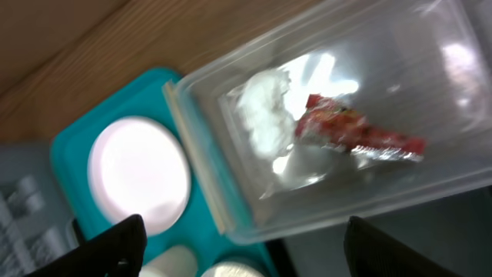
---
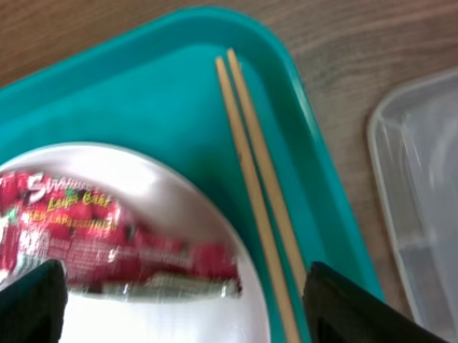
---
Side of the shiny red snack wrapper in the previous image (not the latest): right.
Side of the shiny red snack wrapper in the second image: left.
